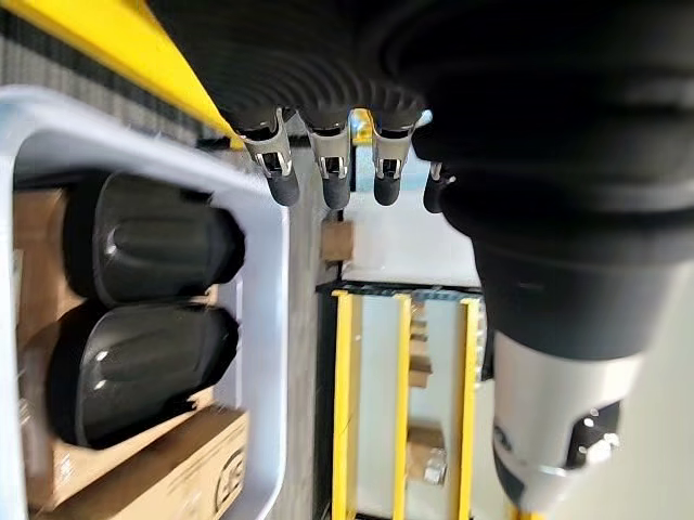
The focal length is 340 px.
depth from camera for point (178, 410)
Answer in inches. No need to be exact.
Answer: Looks like 16 inches.
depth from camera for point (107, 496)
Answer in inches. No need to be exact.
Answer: Looks like 13 inches.
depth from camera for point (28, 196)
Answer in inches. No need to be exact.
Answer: Looks like 12 inches.
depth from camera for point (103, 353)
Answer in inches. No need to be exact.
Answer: Looks like 13 inches.
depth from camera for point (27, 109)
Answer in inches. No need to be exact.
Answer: Looks like 9 inches.
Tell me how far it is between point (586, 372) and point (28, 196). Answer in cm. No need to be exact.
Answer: It comes to 42 centimetres.
